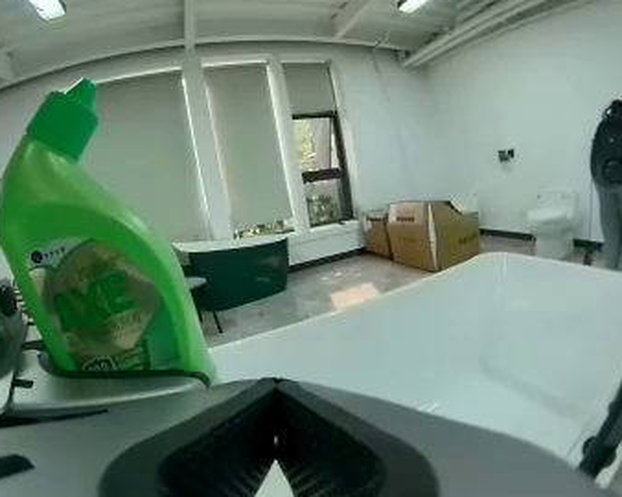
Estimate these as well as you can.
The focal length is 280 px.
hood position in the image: Hood not visible.
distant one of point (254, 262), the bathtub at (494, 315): Point (254, 262).
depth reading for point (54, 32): 148 centimetres.
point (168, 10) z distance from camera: 188 centimetres.
